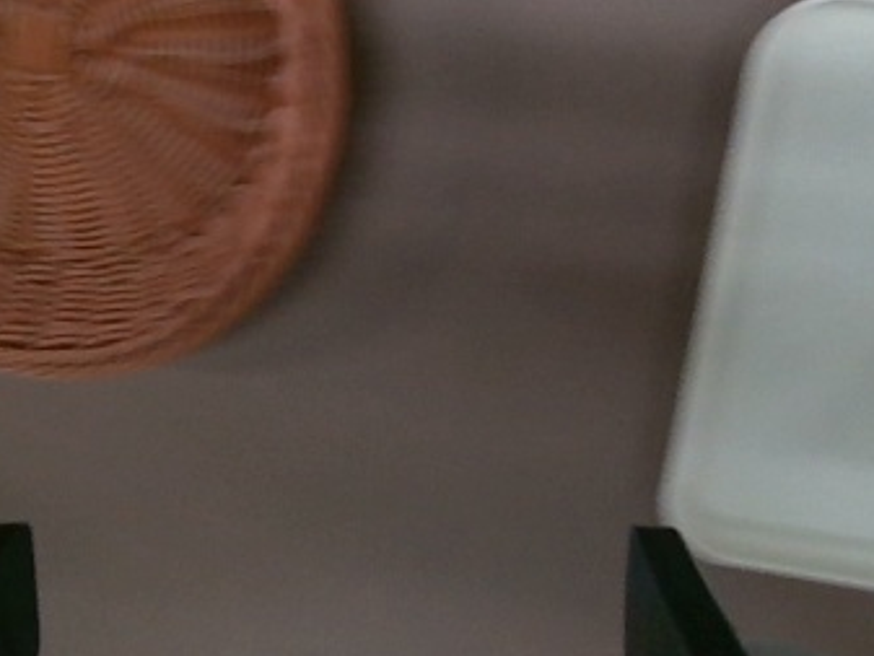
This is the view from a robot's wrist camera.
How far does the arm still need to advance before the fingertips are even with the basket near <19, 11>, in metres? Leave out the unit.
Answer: 0.306
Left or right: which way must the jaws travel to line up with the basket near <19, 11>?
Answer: left
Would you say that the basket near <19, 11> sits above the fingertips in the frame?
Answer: yes
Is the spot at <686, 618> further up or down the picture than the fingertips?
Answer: down
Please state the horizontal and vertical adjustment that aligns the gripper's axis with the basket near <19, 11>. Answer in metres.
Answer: 0.163 left / 0.096 up
